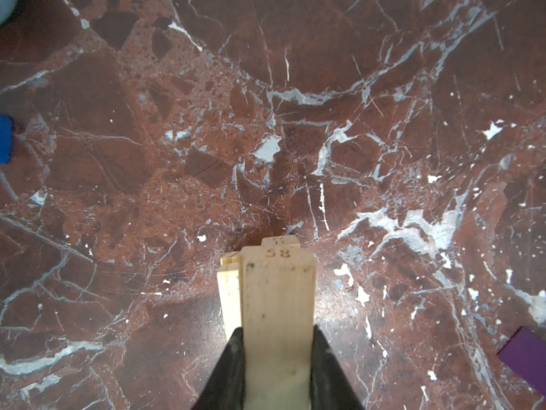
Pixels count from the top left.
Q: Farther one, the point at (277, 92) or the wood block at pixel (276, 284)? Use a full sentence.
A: Given the point at (277, 92) and the wood block at pixel (276, 284), the farther one from the lens is the point at (277, 92).
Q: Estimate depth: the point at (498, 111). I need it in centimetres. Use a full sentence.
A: The distance between the lens and the point at (498, 111) is 16 cm.
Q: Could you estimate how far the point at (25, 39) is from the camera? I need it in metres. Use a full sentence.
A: The point at (25, 39) is at a depth of 0.16 m.
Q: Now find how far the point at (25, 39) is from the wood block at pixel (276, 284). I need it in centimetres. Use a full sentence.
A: The vector from the wood block at pixel (276, 284) to the point at (25, 39) has a length of 23 cm.
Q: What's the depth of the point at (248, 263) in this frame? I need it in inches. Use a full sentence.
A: Relative to the camera, the point at (248, 263) sits at a depth of 3 in.
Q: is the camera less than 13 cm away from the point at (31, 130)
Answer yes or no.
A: No
